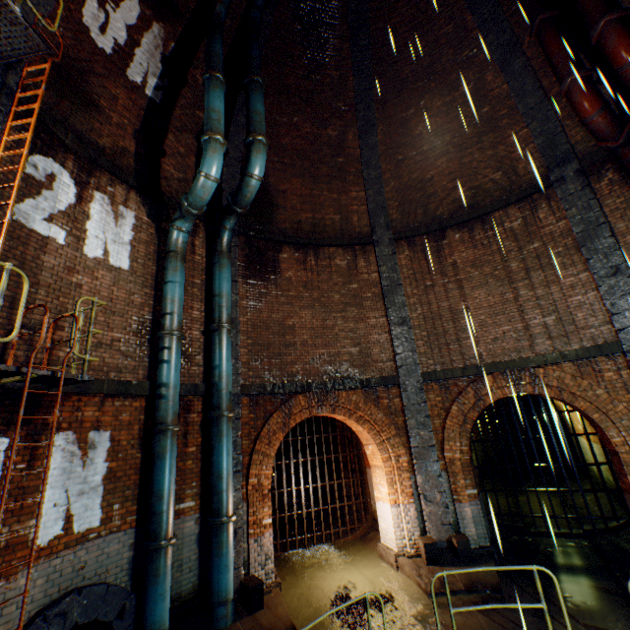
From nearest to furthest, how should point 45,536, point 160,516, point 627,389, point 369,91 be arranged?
point 45,536 < point 160,516 < point 627,389 < point 369,91

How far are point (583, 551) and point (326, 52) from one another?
1708 cm

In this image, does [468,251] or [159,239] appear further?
[468,251]

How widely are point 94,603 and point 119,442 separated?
7.90ft

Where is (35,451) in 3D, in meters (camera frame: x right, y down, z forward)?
(-4.40, 2.15, 4.96)

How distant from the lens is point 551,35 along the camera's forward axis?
727 cm

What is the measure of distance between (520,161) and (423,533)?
11.3m

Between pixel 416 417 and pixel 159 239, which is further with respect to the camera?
pixel 416 417

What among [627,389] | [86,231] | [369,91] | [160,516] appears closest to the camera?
[160,516]

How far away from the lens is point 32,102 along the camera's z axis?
5852 mm

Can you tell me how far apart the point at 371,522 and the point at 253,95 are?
13.7 meters

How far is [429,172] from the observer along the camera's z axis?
11.4 metres

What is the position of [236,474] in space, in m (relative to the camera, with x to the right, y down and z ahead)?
(-1.85, 3.79, 7.46)

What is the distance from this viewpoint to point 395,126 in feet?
37.8

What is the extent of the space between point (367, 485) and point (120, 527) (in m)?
8.11

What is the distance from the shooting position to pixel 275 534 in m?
12.6

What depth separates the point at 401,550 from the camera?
27.3ft

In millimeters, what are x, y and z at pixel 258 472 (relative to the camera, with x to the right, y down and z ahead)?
(-1404, 3918, 7812)

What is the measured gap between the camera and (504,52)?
9594 millimetres

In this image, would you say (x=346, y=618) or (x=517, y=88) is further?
(x=517, y=88)

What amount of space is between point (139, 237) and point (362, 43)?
9858 millimetres

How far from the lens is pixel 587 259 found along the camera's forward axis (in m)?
8.25

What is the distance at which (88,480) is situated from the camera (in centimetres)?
552
